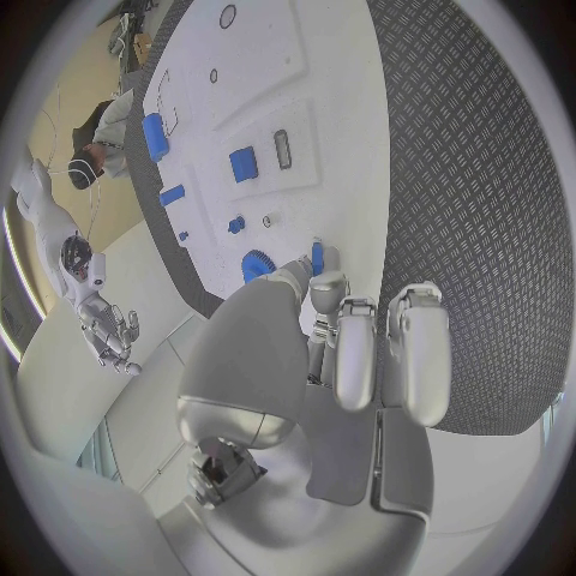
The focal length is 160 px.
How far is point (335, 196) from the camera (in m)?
0.111
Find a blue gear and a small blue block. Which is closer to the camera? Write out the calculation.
Blue gear: pixel (255, 264), depth ≈ 19.2 cm
Small blue block: pixel (243, 161), depth ≈ 11.2 cm
Compare the depths: 11.2 < 19.2
Closer: small blue block
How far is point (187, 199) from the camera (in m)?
0.198
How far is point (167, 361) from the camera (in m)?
1.199
